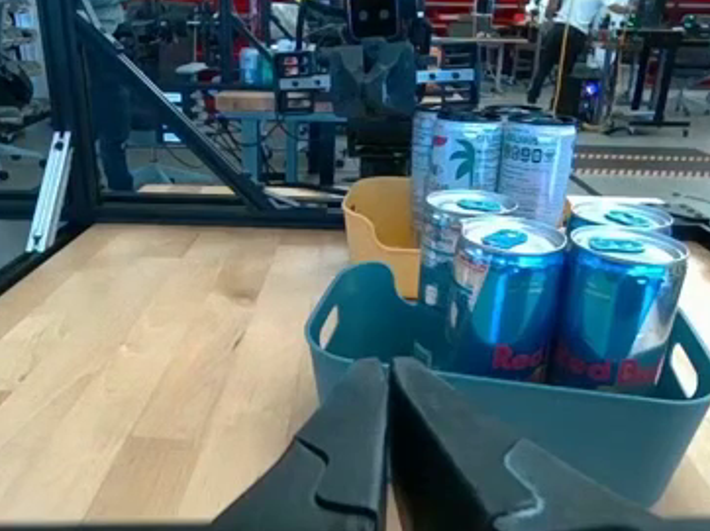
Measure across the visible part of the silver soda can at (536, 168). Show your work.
Physical size ≈ 5.6 cm
Edges: (501, 164), (569, 173)
Size in the image = √((569 − 501)² + (173 − 164)²) = 69 px
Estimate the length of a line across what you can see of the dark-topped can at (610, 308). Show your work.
Physical size ≈ 4.6 cm
Edges: (564, 302), (672, 318)
Size in the image = √((672 − 564)² + (318 − 302)²) = 109 px
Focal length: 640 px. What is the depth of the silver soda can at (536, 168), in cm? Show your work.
Depth = focal length × physical size / size in the image = 640 × 5.6 / 69 = 51.9 cm
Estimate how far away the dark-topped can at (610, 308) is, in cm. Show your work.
Depth = focal length × physical size / size in the image = 640 × 4.6 / 109 = 27.0 cm
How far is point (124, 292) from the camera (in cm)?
58.4
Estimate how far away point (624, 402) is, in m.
0.27
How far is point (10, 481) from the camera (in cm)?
34.8
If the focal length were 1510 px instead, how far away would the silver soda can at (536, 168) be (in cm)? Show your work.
Depth = focal length × physical size / size in the image = 1510 × 5.6 / 69 = 122.6 cm
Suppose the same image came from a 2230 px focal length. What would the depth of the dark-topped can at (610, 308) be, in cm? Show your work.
Depth = focal length × physical size / size in the image = 2230 × 4.6 / 109 = 94.1 cm
